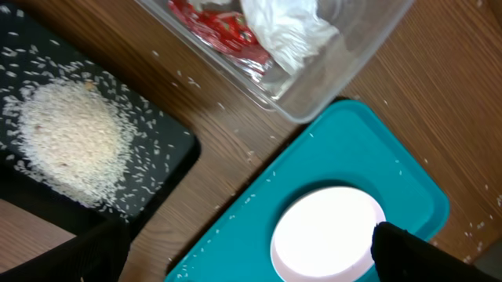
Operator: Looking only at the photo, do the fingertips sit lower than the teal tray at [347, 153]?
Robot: Yes.
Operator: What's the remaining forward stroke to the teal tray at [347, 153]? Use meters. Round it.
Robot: 0.26m in the pointing direction.
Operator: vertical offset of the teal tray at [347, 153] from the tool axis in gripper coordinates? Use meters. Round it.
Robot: It's 0.11m down.
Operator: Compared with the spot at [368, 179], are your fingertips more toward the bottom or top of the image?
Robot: The fingertips are nearer the bottom of the image than the spot at [368, 179].
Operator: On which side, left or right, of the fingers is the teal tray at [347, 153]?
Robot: Right, no doubt.
